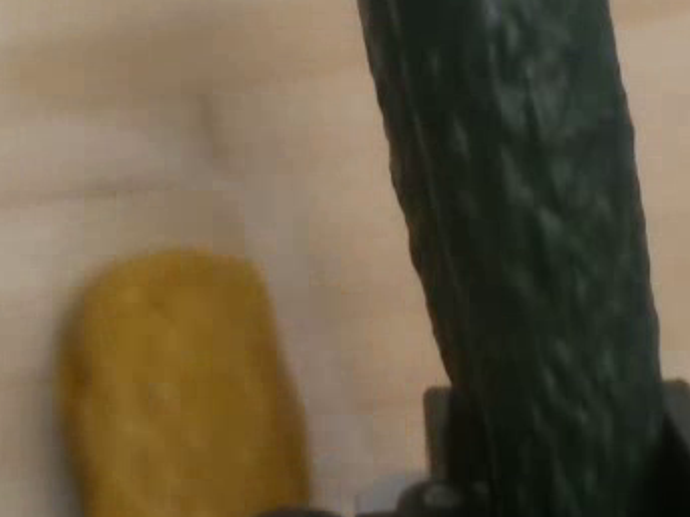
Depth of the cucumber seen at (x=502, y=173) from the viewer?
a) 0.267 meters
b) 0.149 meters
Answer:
b)
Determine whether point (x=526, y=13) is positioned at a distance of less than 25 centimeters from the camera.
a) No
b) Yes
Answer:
b)
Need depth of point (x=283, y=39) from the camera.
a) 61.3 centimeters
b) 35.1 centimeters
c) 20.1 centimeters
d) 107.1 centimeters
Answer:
b)
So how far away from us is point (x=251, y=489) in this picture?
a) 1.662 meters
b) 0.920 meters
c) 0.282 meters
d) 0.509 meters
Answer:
c)
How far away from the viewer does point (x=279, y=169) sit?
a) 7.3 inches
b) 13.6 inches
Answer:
b)
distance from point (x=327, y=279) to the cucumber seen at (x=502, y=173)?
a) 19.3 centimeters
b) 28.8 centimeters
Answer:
a)
